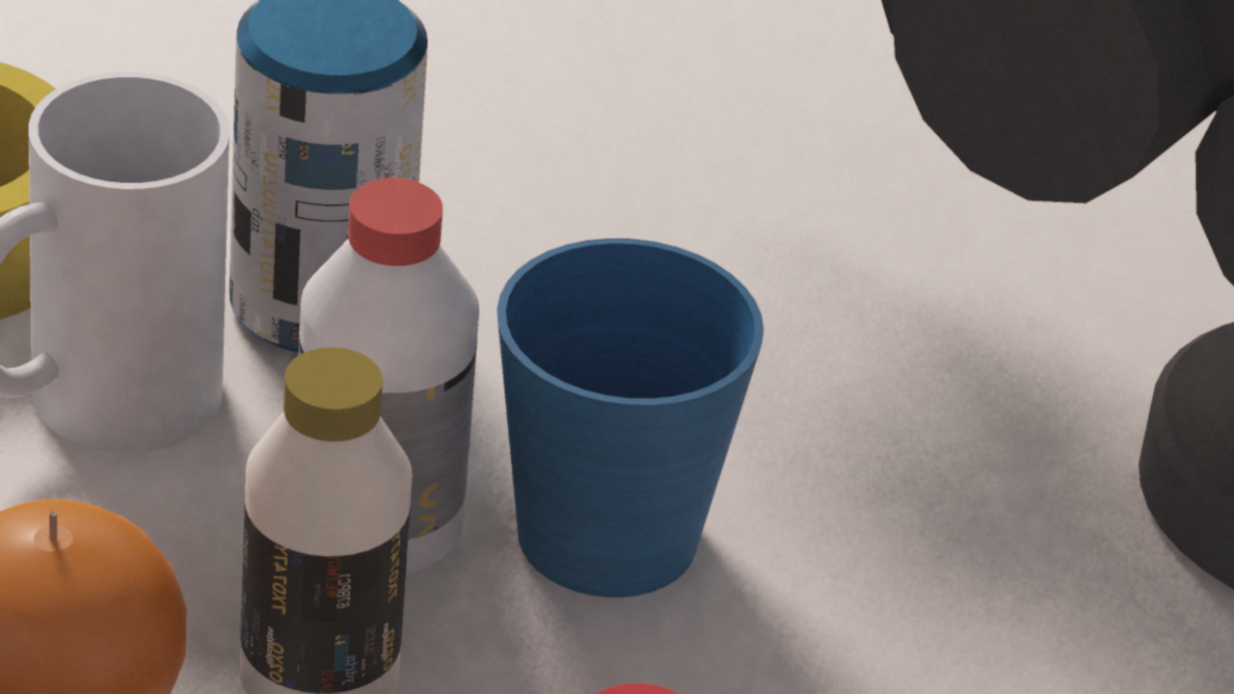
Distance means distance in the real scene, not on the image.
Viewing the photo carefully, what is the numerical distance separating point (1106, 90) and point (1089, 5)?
2.9 centimetres

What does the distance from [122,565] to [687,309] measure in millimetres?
225

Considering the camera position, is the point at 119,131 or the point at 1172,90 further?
the point at 119,131

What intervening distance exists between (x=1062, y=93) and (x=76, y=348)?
13.53 inches

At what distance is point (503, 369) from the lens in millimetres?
1334

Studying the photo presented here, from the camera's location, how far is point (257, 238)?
1430mm

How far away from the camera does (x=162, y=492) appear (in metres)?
1.392

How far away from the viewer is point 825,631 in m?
1.364

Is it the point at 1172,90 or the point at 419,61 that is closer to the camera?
the point at 1172,90

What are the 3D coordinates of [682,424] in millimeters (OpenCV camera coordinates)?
(21, 25, 1312)

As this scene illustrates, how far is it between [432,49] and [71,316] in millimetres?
283

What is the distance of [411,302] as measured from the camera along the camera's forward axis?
1.309 meters

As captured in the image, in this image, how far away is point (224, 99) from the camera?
1.574 m

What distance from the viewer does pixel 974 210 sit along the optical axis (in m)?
1.557

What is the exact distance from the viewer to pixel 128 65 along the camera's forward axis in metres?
1.587

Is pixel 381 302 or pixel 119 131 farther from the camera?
pixel 119 131

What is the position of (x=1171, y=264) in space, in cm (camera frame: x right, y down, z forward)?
(20.9, -3.1, 154.1)
